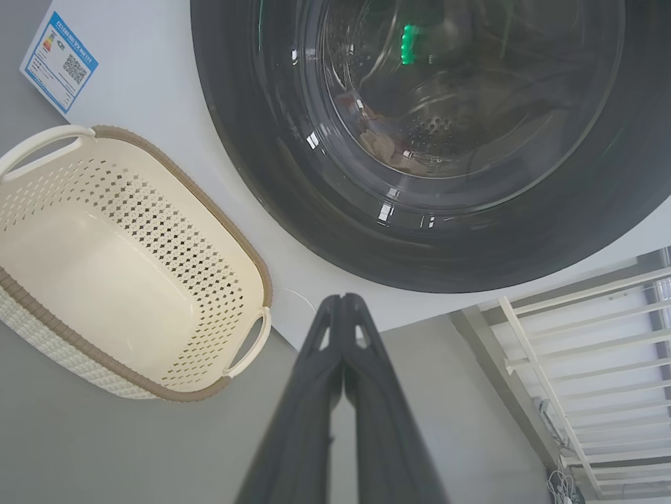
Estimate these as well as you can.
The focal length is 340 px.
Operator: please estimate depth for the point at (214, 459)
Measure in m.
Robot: ~0.473 m
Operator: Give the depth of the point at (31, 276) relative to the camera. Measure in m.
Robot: ~0.394 m
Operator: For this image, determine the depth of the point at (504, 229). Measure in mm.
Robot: ~351 mm
